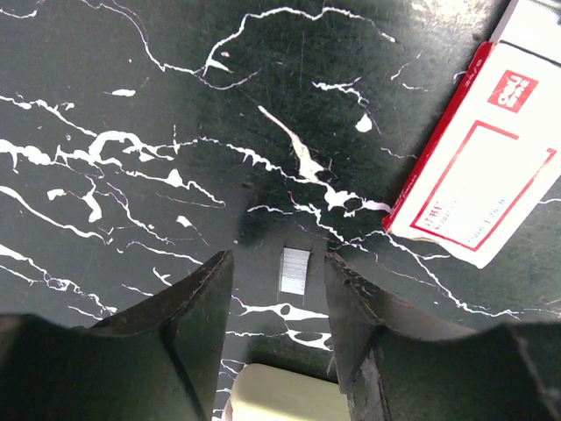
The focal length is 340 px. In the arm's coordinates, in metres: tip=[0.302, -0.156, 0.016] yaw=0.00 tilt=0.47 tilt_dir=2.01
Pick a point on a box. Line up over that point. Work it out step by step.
Box: at (489, 161)
Where the gripper would land: (280, 250)
Gap right in the image ~ 0.071 m
Gap up in the image ~ 0.050 m
Image right, in the arm's axes = (cos(yaw), sin(yaw)) = (cos(0.00), sin(0.00)) = (1.000, 0.000)
Image up, in the arm's axes = (-sin(yaw), cos(yaw)) = (0.000, 1.000)
Move = gap right * image right + gap up * image up = 0.071 * (1.000, 0.000) + 0.050 * (0.000, 1.000) = (0.071, 0.050) m
Target = tip + move = (0.302, -0.156) + (0.071, 0.050) = (0.373, -0.106) m
Distance to move = sqrt(0.071**2 + 0.050**2) = 0.087 m
Lined up already (within 0.02 m)? 0.087 >= 0.02, so no
